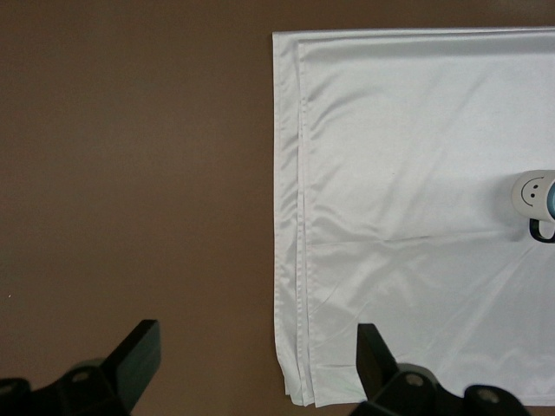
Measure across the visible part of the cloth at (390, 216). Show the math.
Actual span ≈ 44.9 cm
Opposite edges: (274, 217), (518, 216)
Span in pixels = √((518 − 274)² + (217 − 216)²) = 244 px
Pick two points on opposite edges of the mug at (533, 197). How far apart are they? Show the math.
Actual span ≈ 11.7 cm
Opposite edges: (533, 171), (533, 237)
Span in pixels = 237 − 171 = 66 px
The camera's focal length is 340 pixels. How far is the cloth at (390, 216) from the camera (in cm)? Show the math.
Distance from the camera = focal length × actual span ÷ span in pixels = 340 × 44.9 ÷ 244 = 62.6 cm
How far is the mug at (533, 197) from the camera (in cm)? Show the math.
Distance from the camera = focal length × actual span ÷ span in pixels = 340 × 11.7 ÷ 66 = 60.3 cm
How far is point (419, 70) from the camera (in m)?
0.577
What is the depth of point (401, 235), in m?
0.619
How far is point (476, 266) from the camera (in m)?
0.626
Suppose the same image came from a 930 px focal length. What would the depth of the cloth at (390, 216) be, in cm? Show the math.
Distance from the camera = focal length × actual span ÷ span in pixels = 930 × 44.9 ÷ 244 = 171.1 cm
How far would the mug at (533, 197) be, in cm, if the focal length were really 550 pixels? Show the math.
Distance from the camera = focal length × actual span ÷ span in pixels = 550 × 11.7 ÷ 66 = 97.5 cm
